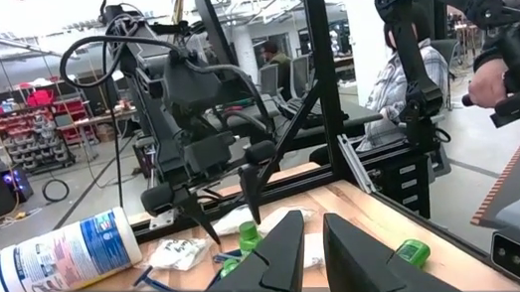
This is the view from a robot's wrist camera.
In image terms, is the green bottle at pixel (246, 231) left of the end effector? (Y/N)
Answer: Y.
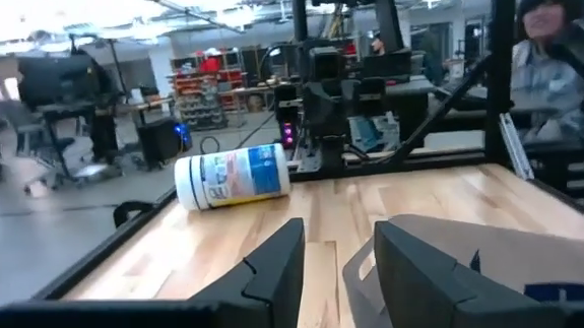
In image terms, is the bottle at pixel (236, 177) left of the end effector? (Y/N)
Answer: Y.
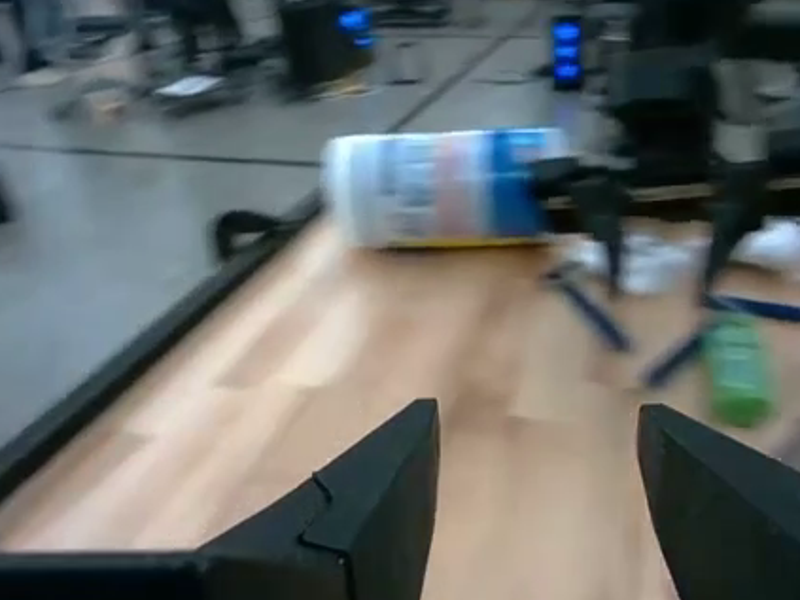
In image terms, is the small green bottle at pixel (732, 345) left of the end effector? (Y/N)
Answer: N.
